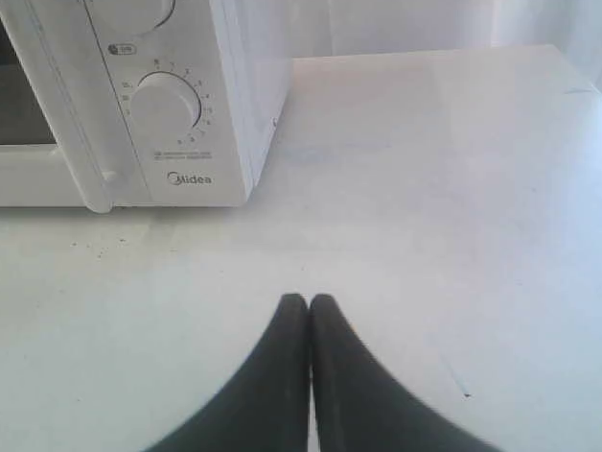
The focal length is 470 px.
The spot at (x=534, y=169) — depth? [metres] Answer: It's 0.462 metres away.
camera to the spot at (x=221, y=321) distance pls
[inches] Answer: About 13.0 inches.
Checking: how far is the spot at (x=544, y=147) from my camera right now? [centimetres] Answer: About 49.4 centimetres.
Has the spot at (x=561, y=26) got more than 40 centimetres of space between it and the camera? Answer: yep
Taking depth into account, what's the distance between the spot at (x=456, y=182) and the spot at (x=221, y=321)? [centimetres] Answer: Somewhere around 25.9 centimetres.
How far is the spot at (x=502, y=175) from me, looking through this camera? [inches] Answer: 17.9 inches.
